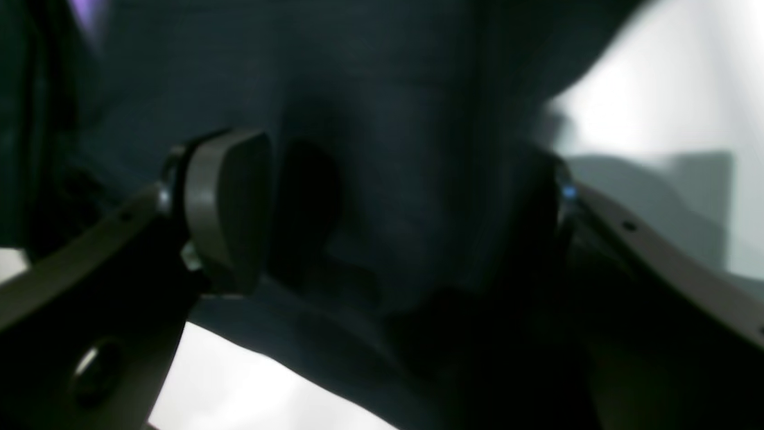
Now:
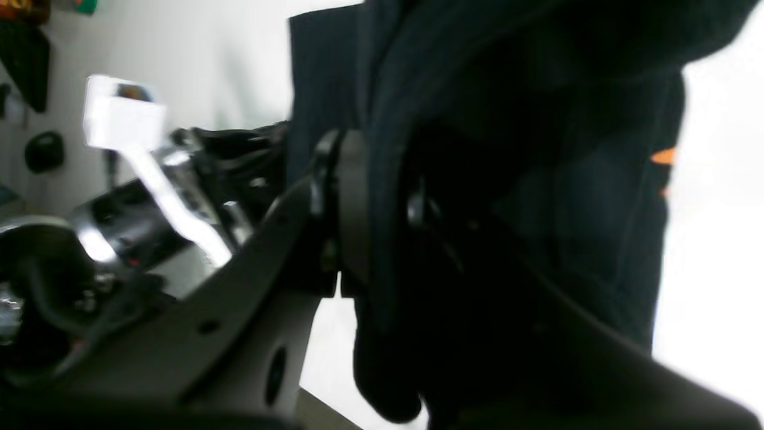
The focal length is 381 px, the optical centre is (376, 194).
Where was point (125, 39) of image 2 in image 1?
out of view
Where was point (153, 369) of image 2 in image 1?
on the gripper
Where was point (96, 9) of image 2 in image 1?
out of view
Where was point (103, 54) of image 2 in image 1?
out of view
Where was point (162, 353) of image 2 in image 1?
on the gripper
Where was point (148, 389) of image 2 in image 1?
on the gripper
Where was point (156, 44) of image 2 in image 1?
out of view
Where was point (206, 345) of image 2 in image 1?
on the gripper
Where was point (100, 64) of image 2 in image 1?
out of view
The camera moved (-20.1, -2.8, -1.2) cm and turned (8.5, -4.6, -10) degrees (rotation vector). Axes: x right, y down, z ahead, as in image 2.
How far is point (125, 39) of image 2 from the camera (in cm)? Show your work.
Match in image 1: out of view, so can't triangulate
Estimated depth ≈ 52.3 cm
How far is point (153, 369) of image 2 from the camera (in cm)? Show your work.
Match in image 1: it moves with the camera, so can't triangulate
Estimated depth ≈ 4.9 cm
